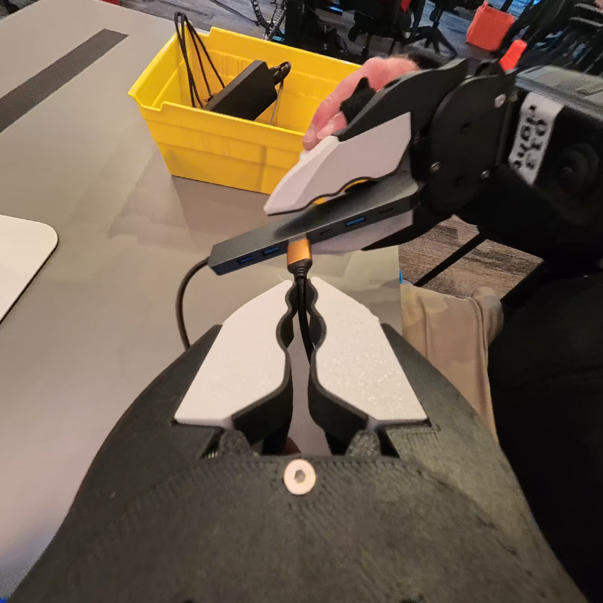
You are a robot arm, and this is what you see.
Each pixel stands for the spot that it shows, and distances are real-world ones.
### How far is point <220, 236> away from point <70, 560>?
32.0 cm

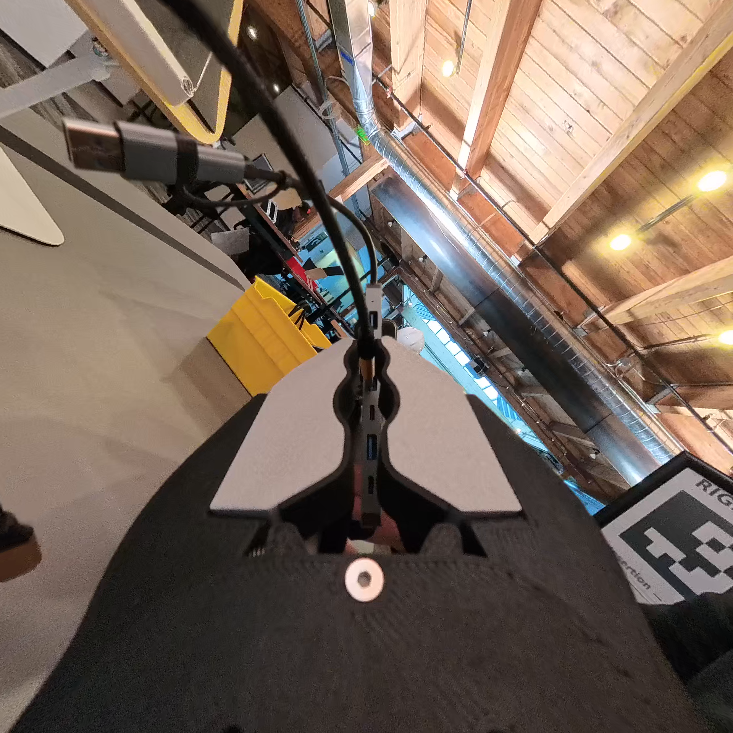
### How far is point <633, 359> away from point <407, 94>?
438.6 cm

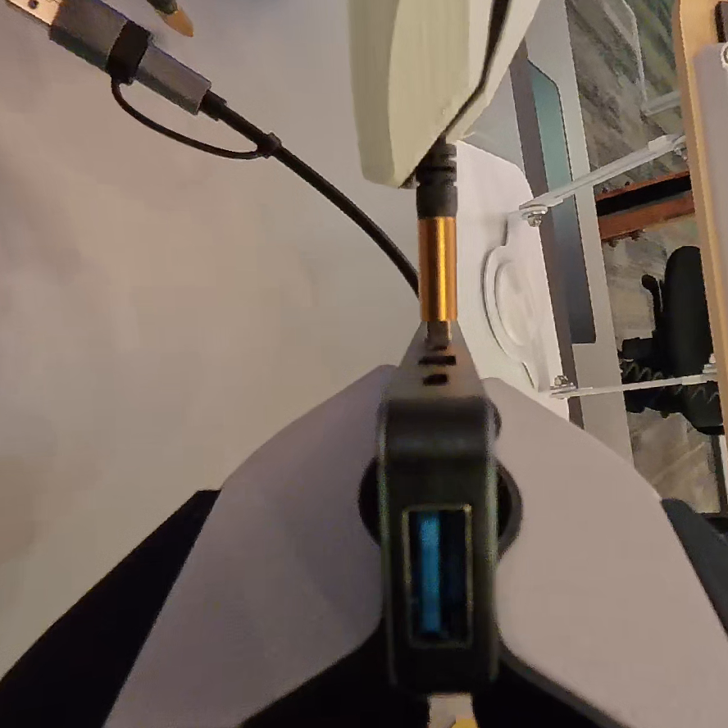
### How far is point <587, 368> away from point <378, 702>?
58.6 cm

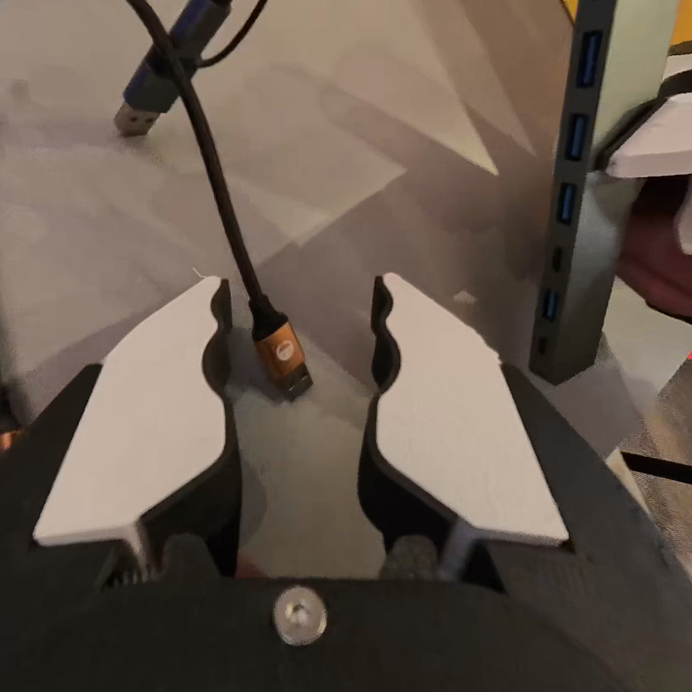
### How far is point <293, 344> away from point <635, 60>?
12.2 cm

